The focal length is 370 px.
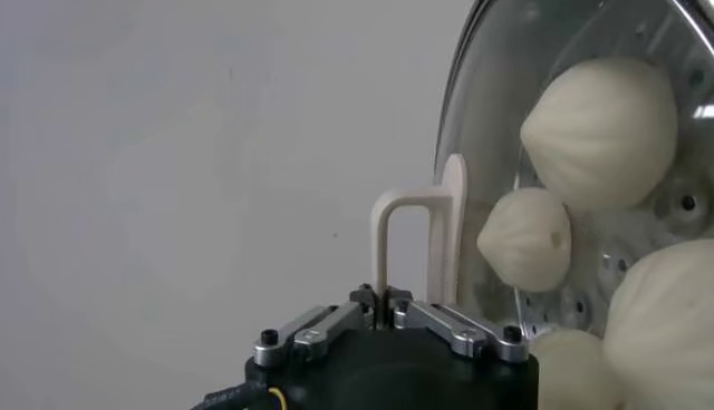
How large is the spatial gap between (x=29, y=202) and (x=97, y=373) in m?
0.294

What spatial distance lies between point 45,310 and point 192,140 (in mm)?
371

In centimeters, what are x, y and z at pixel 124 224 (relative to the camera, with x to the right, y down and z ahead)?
(-34.8, 2.4, 53.6)

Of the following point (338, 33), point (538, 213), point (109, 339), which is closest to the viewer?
point (538, 213)

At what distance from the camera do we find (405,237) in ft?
1.759

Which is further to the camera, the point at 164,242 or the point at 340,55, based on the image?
the point at 164,242

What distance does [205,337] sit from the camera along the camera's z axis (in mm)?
581

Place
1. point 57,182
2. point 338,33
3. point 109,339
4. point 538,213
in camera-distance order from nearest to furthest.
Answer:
1. point 538,213
2. point 338,33
3. point 57,182
4. point 109,339

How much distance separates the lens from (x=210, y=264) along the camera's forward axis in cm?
55.1

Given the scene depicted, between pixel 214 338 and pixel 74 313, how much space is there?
0.223 meters

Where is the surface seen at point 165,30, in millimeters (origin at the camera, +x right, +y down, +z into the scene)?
(-253, -231, 471)

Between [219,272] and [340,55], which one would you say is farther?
[219,272]

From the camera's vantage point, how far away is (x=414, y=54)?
18.79 inches

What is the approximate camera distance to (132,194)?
52.5cm

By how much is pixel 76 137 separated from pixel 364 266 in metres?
0.444

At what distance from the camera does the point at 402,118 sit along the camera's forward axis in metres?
0.496

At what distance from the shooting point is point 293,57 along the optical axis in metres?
0.478

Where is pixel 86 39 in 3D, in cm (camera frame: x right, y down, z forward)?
(-35.9, -22.1, 47.4)

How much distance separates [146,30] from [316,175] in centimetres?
28.8

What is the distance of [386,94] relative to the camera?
1.603 feet

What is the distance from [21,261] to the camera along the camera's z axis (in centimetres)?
54.9

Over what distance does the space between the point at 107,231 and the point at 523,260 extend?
1.860 feet

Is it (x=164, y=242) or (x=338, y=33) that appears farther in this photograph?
(x=164, y=242)
